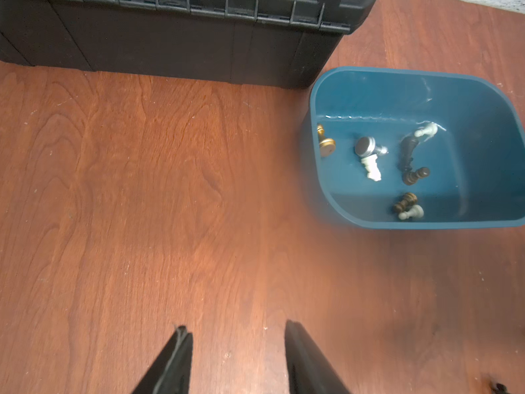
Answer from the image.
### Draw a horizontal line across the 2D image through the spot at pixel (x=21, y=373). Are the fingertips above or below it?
Above.

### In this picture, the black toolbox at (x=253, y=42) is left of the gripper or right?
right

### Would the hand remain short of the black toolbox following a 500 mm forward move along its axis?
No.

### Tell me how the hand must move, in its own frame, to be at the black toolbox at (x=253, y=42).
Right 12 mm, then up 122 mm, then forward 212 mm.

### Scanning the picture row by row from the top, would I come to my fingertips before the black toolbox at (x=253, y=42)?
No.

